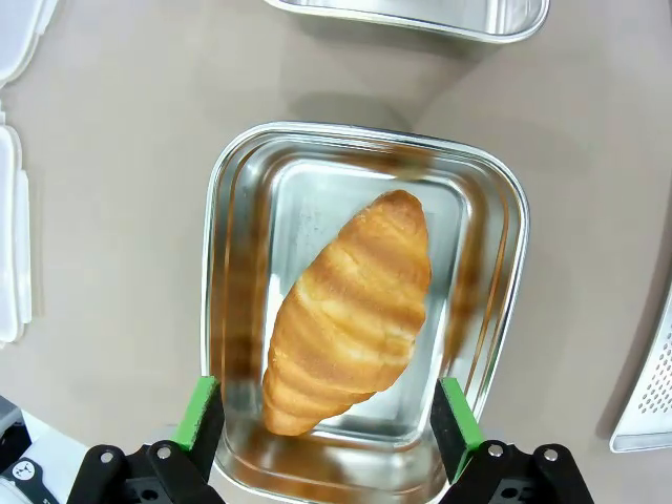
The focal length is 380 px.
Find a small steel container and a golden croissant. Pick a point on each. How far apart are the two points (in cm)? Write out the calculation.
Small steel container: pixel (236, 189), depth ≈ 15.9 cm
Golden croissant: pixel (348, 314), depth ≈ 16.4 cm
Gap in the image plane ≈ 7.3 cm
Depth gap = 16.4 − 15.9 = 0.5 cm
Distance = √(gap in the image plane² + depth gap²) = √(7.3² + 0.5²) = 7.3 cm
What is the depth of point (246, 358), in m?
0.200
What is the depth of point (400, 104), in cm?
17.7
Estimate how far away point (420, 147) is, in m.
0.135
